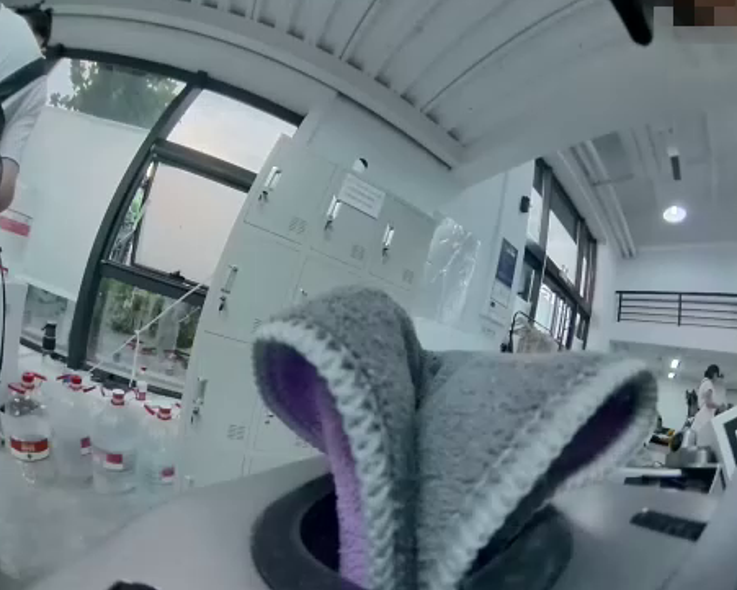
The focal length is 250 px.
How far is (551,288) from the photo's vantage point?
135.16 inches

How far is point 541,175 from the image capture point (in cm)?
338.2

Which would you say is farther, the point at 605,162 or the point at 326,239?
the point at 605,162

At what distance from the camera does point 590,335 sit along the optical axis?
13.631 ft

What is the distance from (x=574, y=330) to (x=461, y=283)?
13.876 ft

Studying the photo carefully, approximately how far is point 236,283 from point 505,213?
8.445 ft

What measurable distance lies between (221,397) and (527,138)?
7.576 ft

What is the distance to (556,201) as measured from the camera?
367.8 cm

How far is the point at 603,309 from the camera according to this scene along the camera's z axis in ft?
13.461

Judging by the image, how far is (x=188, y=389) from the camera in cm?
80.9

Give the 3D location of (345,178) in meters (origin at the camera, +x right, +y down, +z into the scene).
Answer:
(-0.113, -0.547, 1.131)

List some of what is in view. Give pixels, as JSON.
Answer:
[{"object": "folded cloth", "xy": [445, 451]}]

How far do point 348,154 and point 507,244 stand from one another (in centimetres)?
177.7

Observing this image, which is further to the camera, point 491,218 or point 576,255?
point 576,255

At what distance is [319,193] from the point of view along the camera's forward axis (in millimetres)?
1076

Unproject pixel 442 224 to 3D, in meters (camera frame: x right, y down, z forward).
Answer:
(0.433, -0.431, 1.430)

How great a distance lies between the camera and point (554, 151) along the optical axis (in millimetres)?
1328

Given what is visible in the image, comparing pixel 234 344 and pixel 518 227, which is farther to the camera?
pixel 518 227
